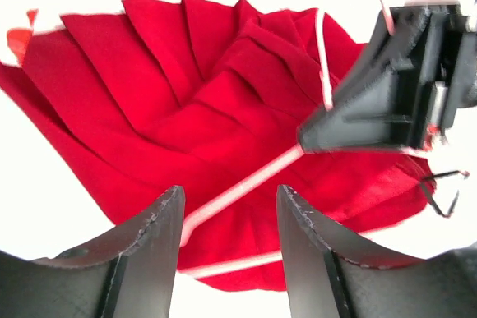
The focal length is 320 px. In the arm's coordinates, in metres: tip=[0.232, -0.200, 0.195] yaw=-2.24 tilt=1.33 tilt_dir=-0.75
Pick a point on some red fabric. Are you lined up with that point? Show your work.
Red fabric: pixel (159, 95)
Spot straight below the gripper: (172, 249)
Gap right in the image: about -0.028 m
Gap up in the image: about 0.166 m
Image right, in the arm's axes = (cos(yaw), sin(yaw)) = (cos(-2.24), sin(-2.24)) = (-0.620, -0.784)
Image up, in the arm's axes = (-sin(yaw), cos(yaw)) = (0.784, -0.620)
Move = gap right * image right + gap up * image up = -0.028 * (-0.620, -0.784) + 0.166 * (0.784, -0.620) = (0.148, -0.081) m
Target = tip + move = (0.232, -0.200) + (0.148, -0.081) = (0.380, -0.281) m
Length of the move = sqrt(0.148^2 + (-0.081)^2) = 0.169 m
Lined up (within 0.02 m)? 0.169 >= 0.02, so no
